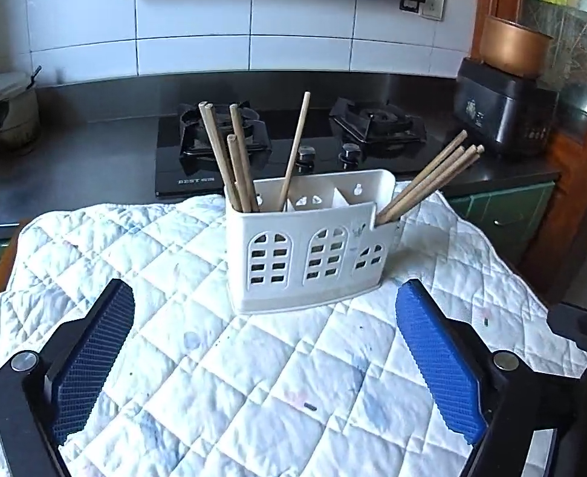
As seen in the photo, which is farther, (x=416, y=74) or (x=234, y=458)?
(x=416, y=74)

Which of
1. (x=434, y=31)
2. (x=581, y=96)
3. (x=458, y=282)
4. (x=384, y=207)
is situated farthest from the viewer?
(x=434, y=31)

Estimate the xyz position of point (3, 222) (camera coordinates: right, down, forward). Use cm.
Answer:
(-52.3, -0.8, 52.9)

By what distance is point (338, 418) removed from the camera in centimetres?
33.1

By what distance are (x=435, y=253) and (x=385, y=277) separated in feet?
0.349

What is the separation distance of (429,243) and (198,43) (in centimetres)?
81.3

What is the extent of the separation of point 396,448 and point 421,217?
0.406 meters

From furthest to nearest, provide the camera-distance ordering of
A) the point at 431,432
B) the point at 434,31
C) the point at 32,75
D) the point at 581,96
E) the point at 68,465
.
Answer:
the point at 434,31, the point at 581,96, the point at 32,75, the point at 431,432, the point at 68,465

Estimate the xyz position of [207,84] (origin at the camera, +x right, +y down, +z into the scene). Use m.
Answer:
(-0.242, -0.433, 0.975)

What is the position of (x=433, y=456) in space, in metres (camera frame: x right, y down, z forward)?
(0.134, 0.211, 0.293)

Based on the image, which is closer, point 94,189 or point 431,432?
point 431,432

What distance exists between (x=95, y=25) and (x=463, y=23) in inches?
48.69

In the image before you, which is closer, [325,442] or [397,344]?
[325,442]

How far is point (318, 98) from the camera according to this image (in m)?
1.097

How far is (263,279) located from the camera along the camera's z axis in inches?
15.79

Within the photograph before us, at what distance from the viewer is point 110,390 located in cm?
32.1

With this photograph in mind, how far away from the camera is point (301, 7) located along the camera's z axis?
933 millimetres

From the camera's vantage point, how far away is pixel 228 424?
315mm

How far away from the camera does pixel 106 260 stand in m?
0.471

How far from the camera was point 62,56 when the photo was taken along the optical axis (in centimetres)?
80.5

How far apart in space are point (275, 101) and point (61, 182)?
0.665 m

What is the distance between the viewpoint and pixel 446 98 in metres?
1.236

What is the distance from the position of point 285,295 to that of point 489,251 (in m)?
0.352
